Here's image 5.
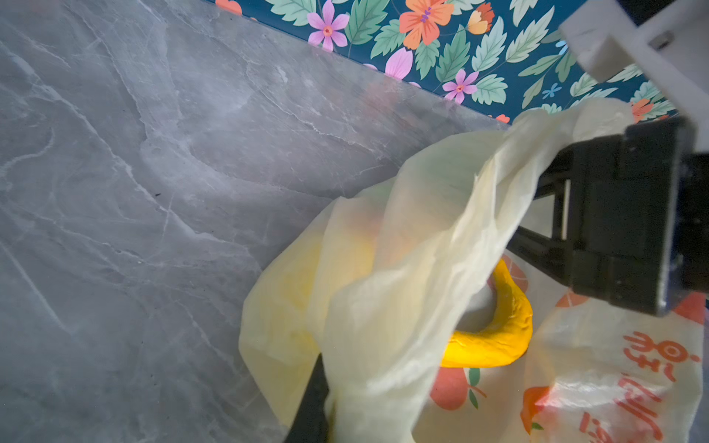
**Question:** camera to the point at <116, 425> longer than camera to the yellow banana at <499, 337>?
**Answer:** no

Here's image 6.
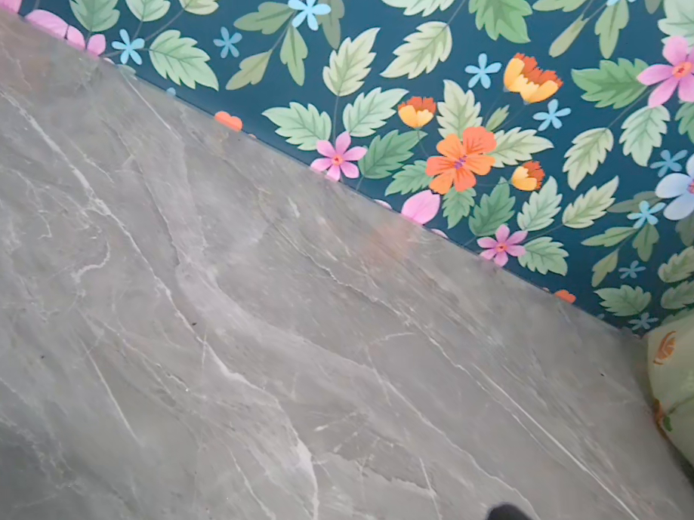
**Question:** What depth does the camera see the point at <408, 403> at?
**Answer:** 0.411 meters

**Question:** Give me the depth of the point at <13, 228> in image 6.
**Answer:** 0.284 meters

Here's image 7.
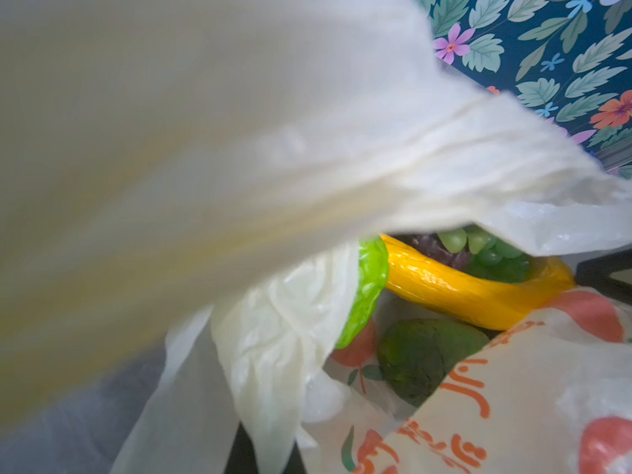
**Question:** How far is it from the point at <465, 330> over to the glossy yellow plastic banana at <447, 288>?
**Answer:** 0.024 meters

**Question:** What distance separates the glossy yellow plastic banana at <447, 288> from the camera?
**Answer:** 0.187 meters

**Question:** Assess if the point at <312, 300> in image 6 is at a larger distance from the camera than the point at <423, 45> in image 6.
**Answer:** no

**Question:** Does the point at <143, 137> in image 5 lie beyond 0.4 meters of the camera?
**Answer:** no

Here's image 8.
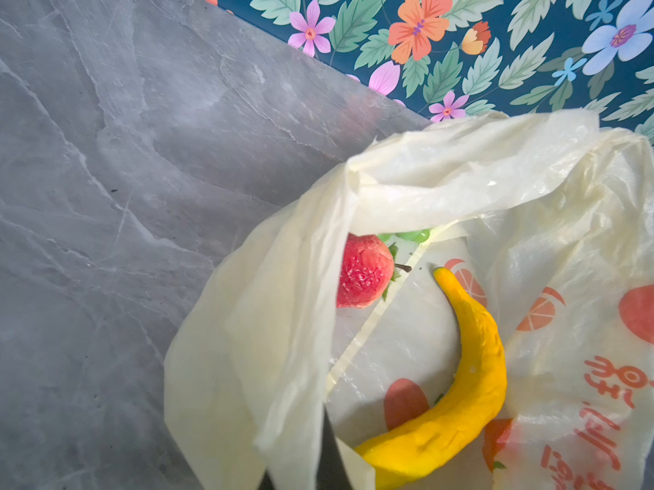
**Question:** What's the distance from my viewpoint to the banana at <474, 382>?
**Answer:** 0.201 meters

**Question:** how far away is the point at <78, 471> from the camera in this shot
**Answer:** 0.110 meters

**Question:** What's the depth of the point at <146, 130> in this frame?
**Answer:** 0.194 meters

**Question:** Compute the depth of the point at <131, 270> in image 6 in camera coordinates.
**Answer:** 0.322 meters

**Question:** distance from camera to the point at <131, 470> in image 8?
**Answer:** 0.119 meters

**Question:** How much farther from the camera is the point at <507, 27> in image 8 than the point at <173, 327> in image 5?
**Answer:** 0.220 meters

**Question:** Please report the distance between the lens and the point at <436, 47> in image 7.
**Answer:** 0.497 meters

